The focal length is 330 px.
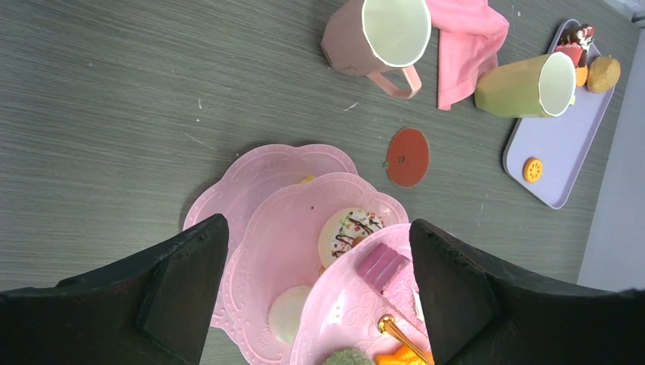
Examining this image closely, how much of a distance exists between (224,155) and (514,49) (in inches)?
19.99

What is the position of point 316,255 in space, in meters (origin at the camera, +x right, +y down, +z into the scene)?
(-0.005, 0.068, 0.315)

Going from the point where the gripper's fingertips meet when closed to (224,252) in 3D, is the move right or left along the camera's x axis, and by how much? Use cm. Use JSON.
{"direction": "left", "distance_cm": 4.0}

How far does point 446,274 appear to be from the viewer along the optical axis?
10.5 cm

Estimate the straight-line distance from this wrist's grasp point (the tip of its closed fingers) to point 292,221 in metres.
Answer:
0.15

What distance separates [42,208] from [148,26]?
7.95 inches

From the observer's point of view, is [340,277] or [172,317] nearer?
[172,317]

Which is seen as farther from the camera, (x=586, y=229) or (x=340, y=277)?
(x=586, y=229)

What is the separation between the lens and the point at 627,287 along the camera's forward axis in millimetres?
685

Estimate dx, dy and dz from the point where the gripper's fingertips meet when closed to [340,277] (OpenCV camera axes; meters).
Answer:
(0.014, 0.040, 0.053)

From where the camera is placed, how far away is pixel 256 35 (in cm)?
36.6

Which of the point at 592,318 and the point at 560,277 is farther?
the point at 560,277

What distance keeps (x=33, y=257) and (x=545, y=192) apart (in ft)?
2.58

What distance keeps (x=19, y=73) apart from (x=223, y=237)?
29.2cm

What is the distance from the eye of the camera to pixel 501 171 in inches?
22.74

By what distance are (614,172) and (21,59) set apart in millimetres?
1019

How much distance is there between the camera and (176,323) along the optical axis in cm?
9.7

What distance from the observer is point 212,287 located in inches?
5.02

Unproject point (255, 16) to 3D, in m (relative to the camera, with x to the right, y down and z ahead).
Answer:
(-0.074, -0.187, 0.363)

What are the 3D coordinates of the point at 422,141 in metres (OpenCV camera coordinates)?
(0.150, -0.064, 0.489)

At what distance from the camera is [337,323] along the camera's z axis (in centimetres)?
21.2

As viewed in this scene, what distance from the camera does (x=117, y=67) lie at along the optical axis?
0.32 metres

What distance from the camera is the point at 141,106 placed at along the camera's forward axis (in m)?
0.33

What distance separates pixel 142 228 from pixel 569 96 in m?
0.57

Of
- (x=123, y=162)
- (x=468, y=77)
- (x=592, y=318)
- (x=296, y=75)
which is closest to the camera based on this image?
(x=592, y=318)

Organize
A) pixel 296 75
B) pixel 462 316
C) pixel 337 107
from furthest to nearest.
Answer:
pixel 337 107 > pixel 296 75 > pixel 462 316

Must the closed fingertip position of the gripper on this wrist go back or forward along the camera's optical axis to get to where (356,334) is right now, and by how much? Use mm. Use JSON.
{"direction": "forward", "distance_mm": 72}
